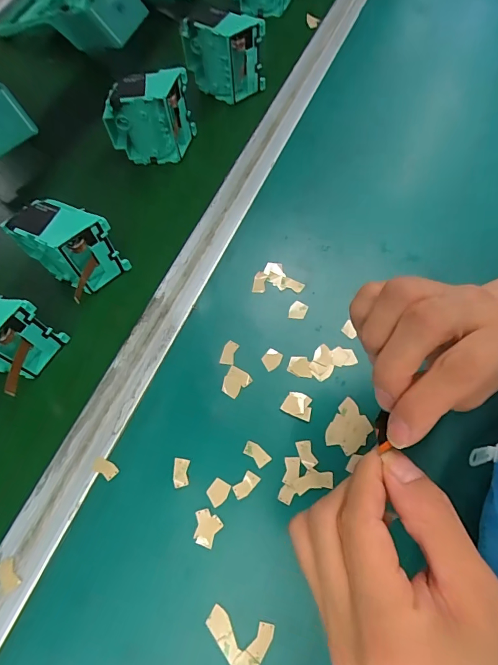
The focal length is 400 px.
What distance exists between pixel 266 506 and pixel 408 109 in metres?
0.599

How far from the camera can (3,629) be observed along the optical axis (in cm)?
26.3

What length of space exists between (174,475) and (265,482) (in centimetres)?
6.7

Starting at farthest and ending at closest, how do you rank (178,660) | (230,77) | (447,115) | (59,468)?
1. (447,115)
2. (230,77)
3. (59,468)
4. (178,660)

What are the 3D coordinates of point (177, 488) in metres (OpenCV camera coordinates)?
(-0.052, 0.114, 0.293)

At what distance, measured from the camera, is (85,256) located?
0.338m

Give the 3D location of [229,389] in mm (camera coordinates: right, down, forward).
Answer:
(-16, 46, 322)

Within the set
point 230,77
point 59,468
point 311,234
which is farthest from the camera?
point 230,77

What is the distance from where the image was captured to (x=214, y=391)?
32.2cm

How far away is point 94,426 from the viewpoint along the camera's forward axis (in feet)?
1.033

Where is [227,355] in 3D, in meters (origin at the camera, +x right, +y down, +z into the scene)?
(-0.018, 0.019, 0.333)

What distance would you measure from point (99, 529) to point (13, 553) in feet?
0.198

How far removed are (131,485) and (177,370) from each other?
92 mm

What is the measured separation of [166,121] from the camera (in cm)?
38.1

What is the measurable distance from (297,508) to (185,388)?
123 millimetres

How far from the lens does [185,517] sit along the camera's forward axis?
0.288 m

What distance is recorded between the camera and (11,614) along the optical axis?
265mm

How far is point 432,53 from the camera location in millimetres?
559

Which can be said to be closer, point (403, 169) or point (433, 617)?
point (433, 617)

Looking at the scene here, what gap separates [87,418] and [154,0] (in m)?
0.533

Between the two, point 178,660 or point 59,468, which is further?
point 59,468

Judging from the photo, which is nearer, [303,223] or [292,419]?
[292,419]

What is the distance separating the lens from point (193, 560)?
0.278 meters
